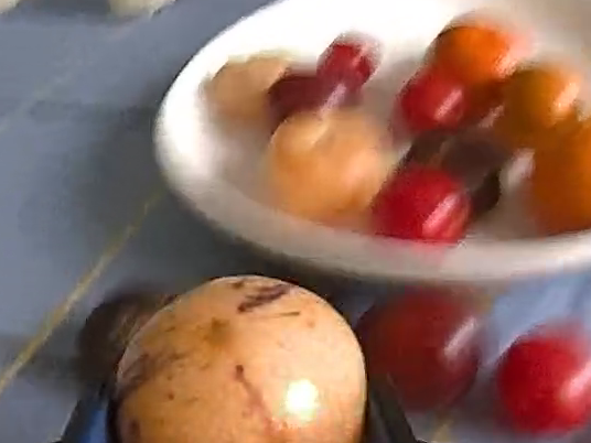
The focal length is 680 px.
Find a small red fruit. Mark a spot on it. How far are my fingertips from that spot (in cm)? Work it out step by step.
Where the fingertips would meet: at (240, 413), depth: about 12.9 cm
Small red fruit: at (420, 204), depth: about 21.8 cm
Forward = object depth - fingertip depth = 21.8 - 12.9 = 8.9 cm
Right of the fingertips: about 6.0 cm
Down from the fingertips: about -4.4 cm
Distance = sqrt(forward^2 + right^2 + down^2) = sqrt(8.9^2 + 6.0^2 + (-4.4)^2) = 11.6 cm
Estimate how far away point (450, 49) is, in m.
0.290
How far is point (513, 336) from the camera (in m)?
0.215
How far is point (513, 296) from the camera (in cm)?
22.7
